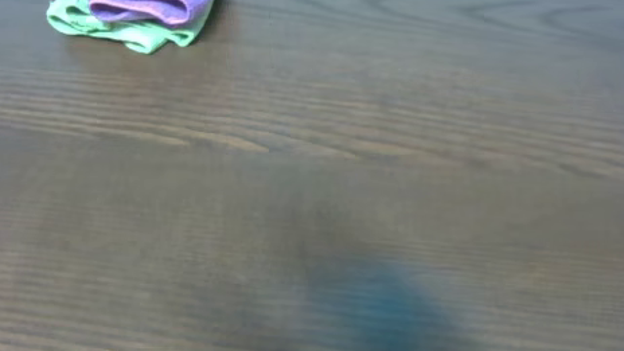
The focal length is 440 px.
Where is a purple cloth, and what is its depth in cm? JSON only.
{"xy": [172, 4], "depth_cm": 38.7}
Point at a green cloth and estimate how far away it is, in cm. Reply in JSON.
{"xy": [143, 35], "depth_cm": 40.0}
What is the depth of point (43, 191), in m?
0.31
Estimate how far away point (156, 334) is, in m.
0.26
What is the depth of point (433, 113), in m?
0.39
